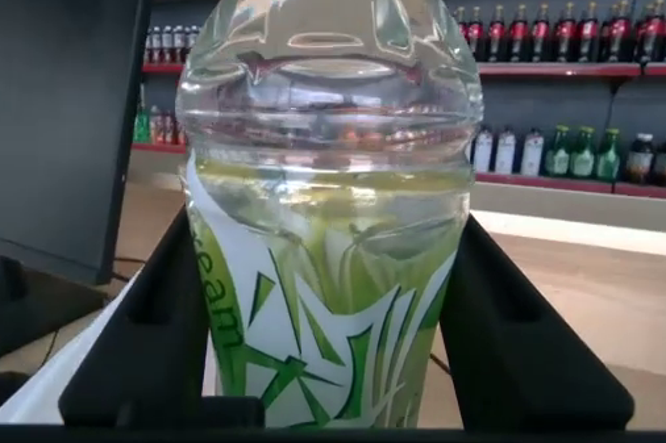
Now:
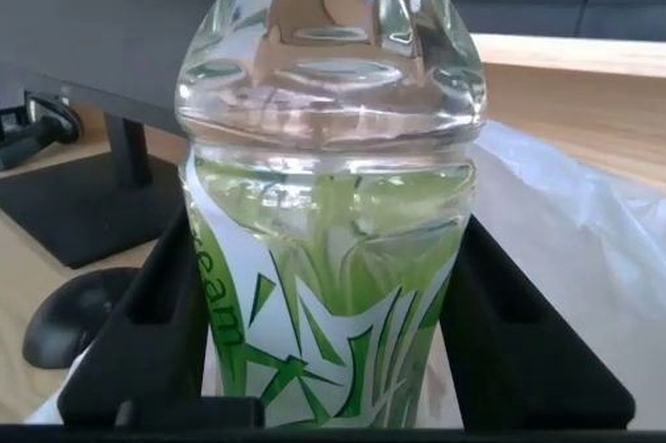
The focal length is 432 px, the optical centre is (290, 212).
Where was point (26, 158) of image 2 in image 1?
out of view
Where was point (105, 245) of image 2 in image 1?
out of view
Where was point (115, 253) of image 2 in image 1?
out of view
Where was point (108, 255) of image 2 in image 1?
out of view
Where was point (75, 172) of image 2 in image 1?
out of view
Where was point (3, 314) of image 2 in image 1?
out of view
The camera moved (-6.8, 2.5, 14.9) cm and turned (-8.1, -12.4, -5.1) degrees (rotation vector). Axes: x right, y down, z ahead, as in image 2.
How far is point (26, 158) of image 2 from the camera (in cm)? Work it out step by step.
Match in image 1: out of view, so can't triangulate
Estimated depth ≈ 50.2 cm
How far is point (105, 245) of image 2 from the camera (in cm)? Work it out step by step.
Match in image 1: out of view, so can't triangulate
Estimated depth ≈ 31.3 cm
